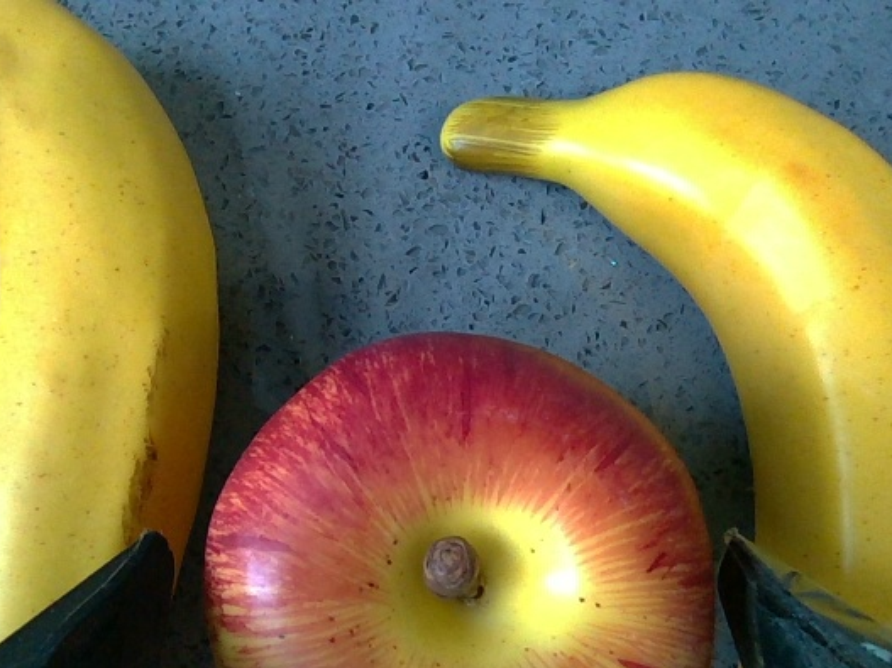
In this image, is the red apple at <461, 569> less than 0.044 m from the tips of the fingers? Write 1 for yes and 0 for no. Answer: 1
